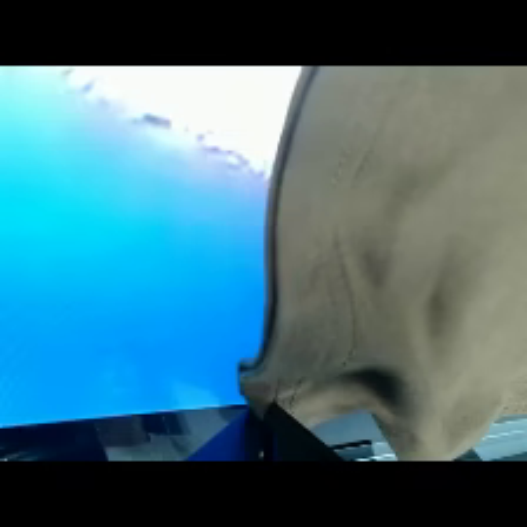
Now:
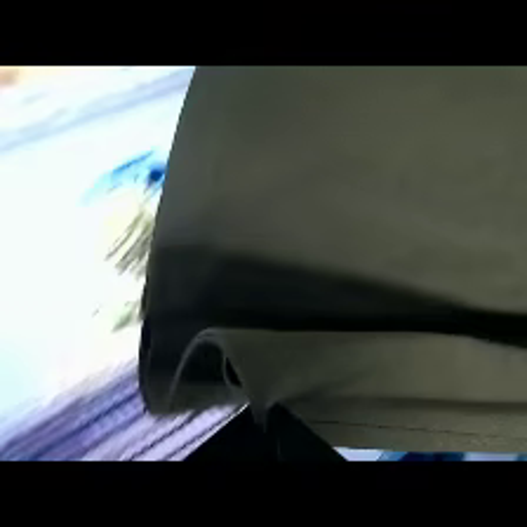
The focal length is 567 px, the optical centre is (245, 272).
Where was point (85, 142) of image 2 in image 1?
out of view
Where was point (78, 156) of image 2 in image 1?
out of view
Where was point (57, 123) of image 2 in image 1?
out of view
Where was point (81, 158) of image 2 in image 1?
out of view
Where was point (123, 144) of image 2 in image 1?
out of view
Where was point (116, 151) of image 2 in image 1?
out of view
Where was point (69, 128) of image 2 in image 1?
out of view
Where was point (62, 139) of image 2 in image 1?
out of view
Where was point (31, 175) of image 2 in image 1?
out of view
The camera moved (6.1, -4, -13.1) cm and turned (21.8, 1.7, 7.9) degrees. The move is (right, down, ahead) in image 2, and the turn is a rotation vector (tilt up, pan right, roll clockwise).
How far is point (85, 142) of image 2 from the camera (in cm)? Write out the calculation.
Match in image 1: out of view, so can't triangulate
Estimated depth ≈ 22.2 cm
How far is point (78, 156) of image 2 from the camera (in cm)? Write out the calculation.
Match in image 1: out of view, so can't triangulate
Estimated depth ≈ 22.3 cm
